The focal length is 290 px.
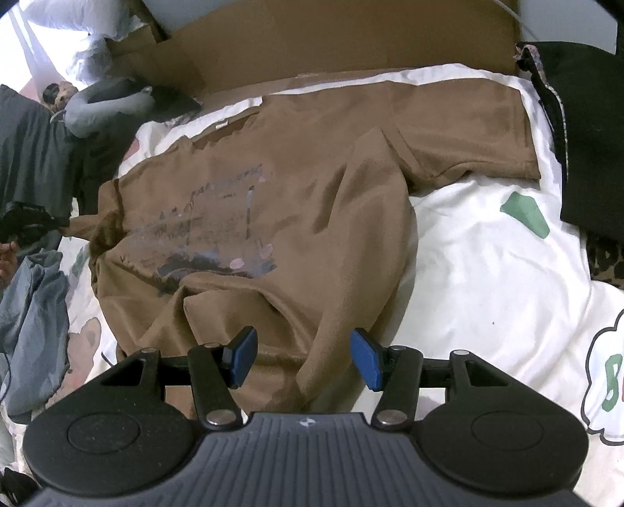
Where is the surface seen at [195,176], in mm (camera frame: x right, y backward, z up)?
(-178, -408, 137)

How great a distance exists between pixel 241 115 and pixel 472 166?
0.384 metres

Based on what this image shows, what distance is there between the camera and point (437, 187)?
26.7 centimetres

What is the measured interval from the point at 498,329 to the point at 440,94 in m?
0.308

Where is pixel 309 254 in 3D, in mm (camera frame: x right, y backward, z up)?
(-2, -273, 11)

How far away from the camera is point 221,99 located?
61.3cm

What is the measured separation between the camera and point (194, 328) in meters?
0.236

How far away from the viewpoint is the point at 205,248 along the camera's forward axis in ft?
1.049

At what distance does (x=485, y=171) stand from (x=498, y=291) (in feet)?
0.392

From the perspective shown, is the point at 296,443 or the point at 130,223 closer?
the point at 296,443

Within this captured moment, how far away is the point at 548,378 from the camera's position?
0.156m

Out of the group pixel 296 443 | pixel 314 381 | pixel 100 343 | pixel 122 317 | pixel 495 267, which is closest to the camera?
pixel 296 443

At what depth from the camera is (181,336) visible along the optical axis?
0.804ft

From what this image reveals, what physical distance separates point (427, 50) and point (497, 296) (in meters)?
0.417

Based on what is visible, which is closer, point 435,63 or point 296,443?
point 296,443

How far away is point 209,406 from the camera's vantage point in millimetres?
60

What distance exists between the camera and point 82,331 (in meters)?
0.366

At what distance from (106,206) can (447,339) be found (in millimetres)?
608

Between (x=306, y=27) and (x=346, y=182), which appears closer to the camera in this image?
(x=346, y=182)

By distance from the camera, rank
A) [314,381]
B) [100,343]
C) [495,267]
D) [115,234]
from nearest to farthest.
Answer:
[314,381] → [495,267] → [100,343] → [115,234]

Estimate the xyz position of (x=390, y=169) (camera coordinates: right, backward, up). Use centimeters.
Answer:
(6.9, -23.8, 8.4)

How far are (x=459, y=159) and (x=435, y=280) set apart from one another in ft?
0.421

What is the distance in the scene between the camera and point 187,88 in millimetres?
659
